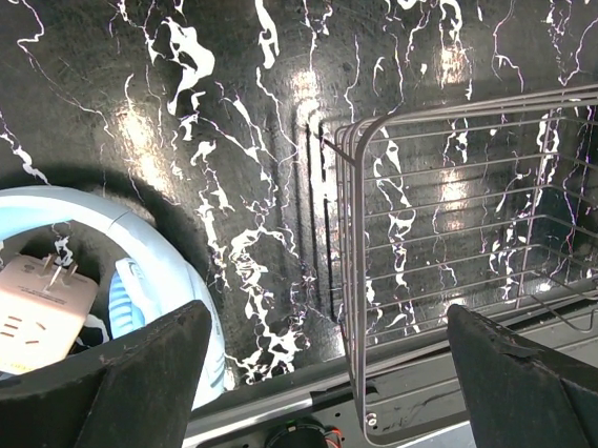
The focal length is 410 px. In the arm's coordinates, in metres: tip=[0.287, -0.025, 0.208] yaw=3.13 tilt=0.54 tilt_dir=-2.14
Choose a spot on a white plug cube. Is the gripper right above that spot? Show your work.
White plug cube: pixel (45, 300)
Where the gripper would land: (257, 183)
Error right in the picture ≈ -0.145 m
Error up in the picture ≈ -0.055 m
Picture right, in the arm's axes = (cos(yaw), sin(yaw)) = (cos(3.13), sin(3.13)) = (-1.000, 0.012)
Picture up, in the arm's axes = (-sin(yaw), cos(yaw)) = (-0.012, -1.000)
Move = error right × picture right + error up × picture up = -0.145 × (-1.000, 0.012) + (-0.055) × (-0.012, -1.000) = (0.146, 0.053) m
Goal = tip + move = (0.287, -0.025) + (0.146, 0.053) = (0.433, 0.028) m
Length of the move = √(0.146² + 0.053²) = 0.155 m
Lined up (within 0.02 m)? 0.155 ≥ 0.02, so no
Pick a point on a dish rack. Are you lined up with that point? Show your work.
Dish rack: pixel (489, 205)
Where the gripper would land: (257, 183)
Error right in the picture ≈ 0.220 m
Error up in the picture ≈ -0.034 m
Picture right, in the arm's axes = (cos(yaw), sin(yaw)) = (cos(3.13), sin(3.13)) = (-1.000, 0.012)
Picture up, in the arm's axes = (-sin(yaw), cos(yaw)) = (-0.012, -1.000)
Move = error right × picture right + error up × picture up = 0.220 × (-1.000, 0.012) + (-0.034) × (-0.012, -1.000) = (-0.220, 0.037) m
Goal = tip + move = (0.287, -0.025) + (-0.220, 0.037) = (0.067, 0.012) m
Length of the move = √((-0.220)² + 0.037²) = 0.223 m
Lined up (within 0.02 m)? 0.223 ≥ 0.02, so no
